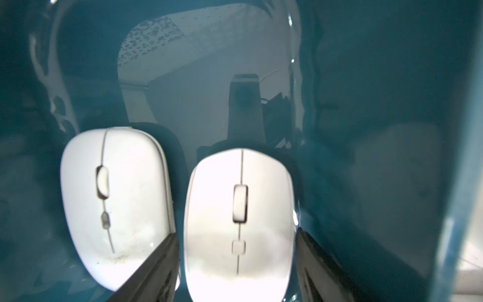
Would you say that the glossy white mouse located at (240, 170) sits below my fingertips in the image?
No.
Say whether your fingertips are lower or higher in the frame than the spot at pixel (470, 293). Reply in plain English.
The fingertips are higher in the frame.
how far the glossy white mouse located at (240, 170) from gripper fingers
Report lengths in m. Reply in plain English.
About 0.04 metres.
